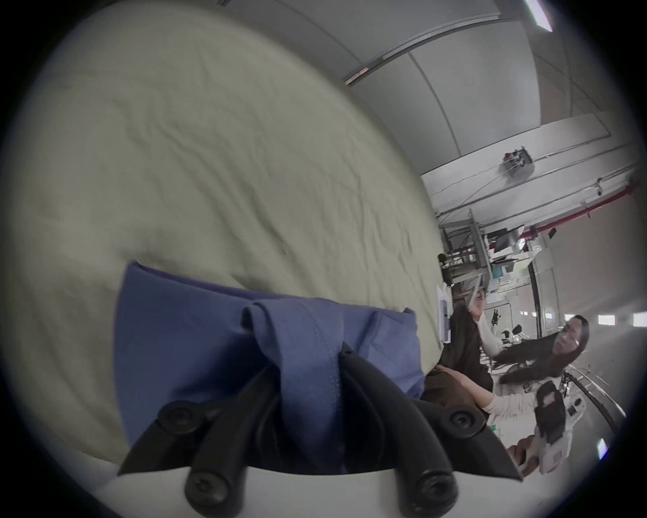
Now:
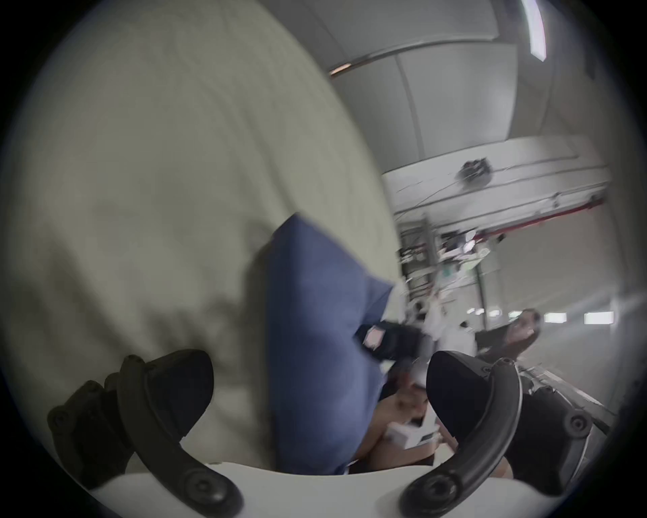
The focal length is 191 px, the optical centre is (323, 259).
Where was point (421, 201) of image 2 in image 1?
[466, 199]
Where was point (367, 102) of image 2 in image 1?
[388, 102]
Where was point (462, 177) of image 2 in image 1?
[505, 170]
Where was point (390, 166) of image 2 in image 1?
[429, 166]
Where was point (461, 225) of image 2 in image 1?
[509, 222]
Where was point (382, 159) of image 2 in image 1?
[417, 159]
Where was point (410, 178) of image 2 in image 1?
[452, 176]
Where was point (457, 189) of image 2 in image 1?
[501, 183]
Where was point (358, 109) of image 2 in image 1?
[381, 111]
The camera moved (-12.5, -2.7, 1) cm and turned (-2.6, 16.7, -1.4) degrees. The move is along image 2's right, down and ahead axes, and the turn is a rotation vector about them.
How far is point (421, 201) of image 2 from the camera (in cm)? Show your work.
Same point in image 1: (466, 199)
Lens distortion: too large to triangulate
Depth by eye ≈ 224.1 cm
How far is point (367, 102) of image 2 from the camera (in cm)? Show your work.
Same point in image 1: (388, 102)
Lens distortion: too large to triangulate
Depth by eye ≈ 105.4 cm
